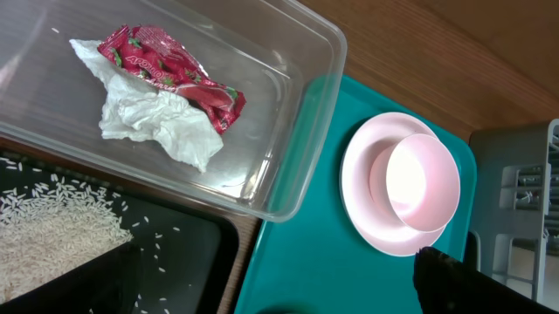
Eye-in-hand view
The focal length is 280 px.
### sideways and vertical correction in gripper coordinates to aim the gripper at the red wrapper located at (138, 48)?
4.9in left / 2.0in up

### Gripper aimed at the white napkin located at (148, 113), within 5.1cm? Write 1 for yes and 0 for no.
0

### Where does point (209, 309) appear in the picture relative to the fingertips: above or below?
below

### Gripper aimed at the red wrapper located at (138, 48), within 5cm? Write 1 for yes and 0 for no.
0

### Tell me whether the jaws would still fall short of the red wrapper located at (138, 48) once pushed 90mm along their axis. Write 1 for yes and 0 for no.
1

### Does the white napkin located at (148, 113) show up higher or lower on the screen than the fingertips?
higher

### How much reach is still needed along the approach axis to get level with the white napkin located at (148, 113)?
~6.9in

